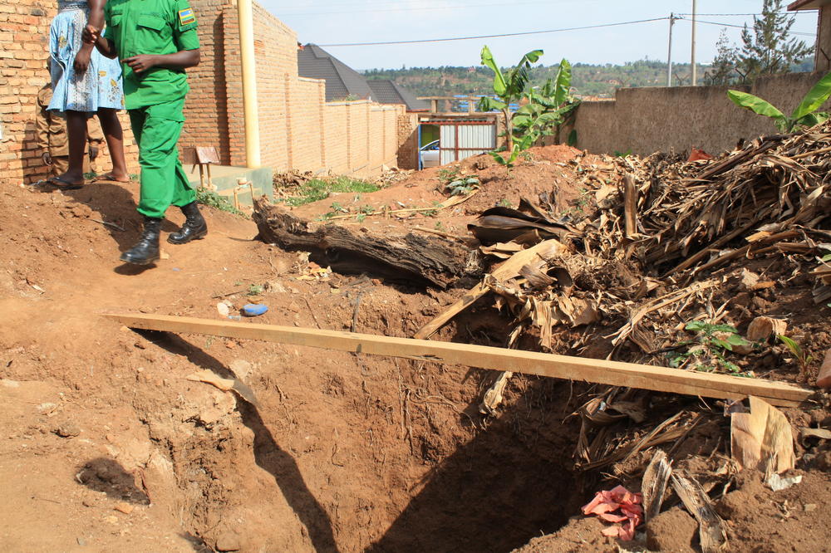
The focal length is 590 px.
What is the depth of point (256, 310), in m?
3.743
